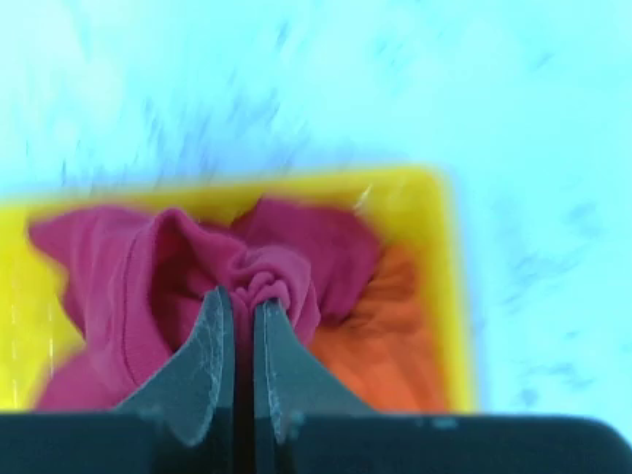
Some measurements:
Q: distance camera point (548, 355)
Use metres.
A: 0.392 metres from the camera.
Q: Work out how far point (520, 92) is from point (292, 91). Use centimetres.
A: Roughly 15.8 centimetres.
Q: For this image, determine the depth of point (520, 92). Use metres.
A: 0.411 metres.
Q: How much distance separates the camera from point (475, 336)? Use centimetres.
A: It's about 39.2 centimetres away.
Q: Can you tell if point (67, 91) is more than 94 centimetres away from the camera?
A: No.
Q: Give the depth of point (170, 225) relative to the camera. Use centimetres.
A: Close to 16.1 centimetres.
